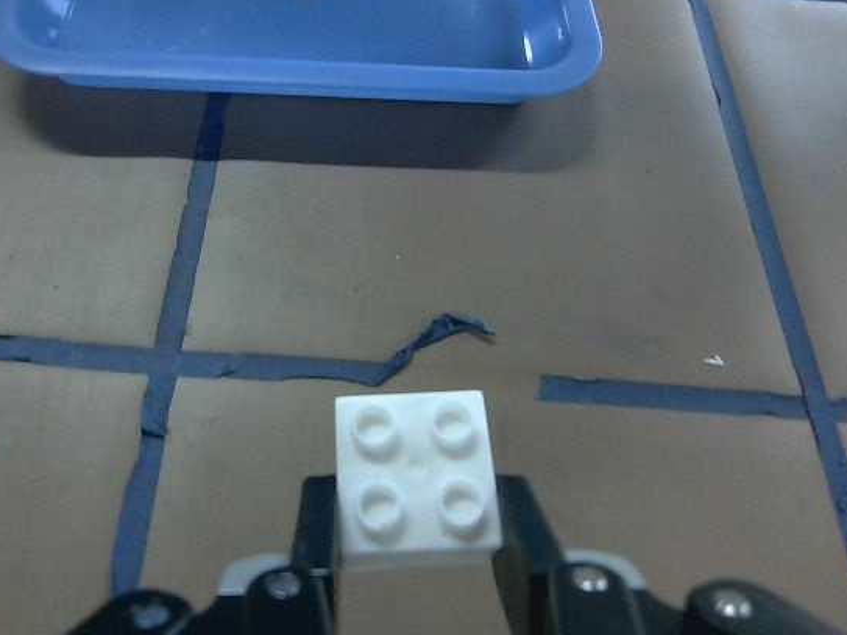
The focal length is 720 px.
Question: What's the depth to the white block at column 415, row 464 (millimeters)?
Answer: 143

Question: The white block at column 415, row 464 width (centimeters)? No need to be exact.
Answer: 3

